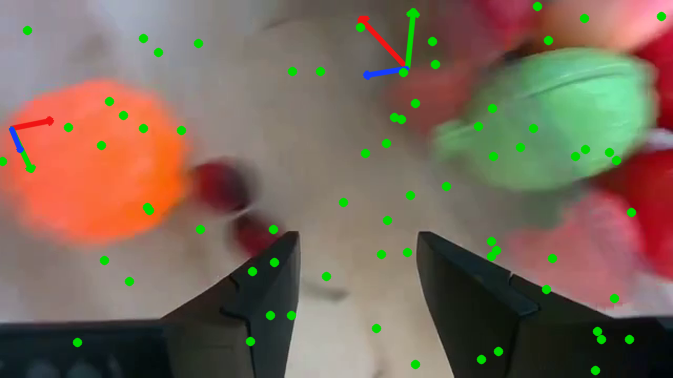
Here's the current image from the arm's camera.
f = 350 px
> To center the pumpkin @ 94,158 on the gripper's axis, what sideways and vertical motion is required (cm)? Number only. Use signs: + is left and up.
8.1, 2.9
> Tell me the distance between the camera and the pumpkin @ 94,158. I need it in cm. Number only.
10.1
